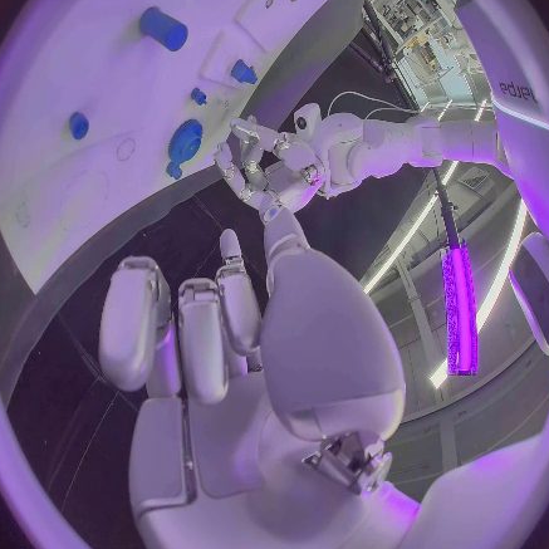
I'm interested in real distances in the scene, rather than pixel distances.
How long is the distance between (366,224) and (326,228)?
28.8 centimetres

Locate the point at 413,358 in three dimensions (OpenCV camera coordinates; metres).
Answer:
(1.771, 0.874, 1.641)

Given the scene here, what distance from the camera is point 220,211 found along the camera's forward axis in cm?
89.4

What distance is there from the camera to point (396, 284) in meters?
2.27

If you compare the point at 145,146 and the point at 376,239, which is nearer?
the point at 145,146

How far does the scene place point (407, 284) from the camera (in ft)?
6.03

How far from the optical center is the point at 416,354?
1633 mm

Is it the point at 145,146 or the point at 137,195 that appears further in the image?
the point at 137,195

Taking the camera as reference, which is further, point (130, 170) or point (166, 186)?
point (166, 186)

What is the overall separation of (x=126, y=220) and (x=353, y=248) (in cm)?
118.4

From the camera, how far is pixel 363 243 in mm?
1078

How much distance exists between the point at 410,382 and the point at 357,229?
1808mm

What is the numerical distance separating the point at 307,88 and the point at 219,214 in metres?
0.67

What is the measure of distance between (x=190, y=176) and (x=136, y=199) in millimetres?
159

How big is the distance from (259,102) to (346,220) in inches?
33.67

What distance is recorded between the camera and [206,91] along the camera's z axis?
0.17 metres

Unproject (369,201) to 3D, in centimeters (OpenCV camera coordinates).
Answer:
(62.0, -37.6, 96.2)

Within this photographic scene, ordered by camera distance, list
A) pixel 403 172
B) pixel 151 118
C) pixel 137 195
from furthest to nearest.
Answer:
pixel 403 172, pixel 137 195, pixel 151 118

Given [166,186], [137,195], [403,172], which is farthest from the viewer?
[403,172]

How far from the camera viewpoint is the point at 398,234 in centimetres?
259.3

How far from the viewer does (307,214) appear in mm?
1005

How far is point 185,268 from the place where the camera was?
2.708 feet

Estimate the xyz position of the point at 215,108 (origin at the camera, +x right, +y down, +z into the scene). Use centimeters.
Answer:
(-9.7, -21.6, 21.6)
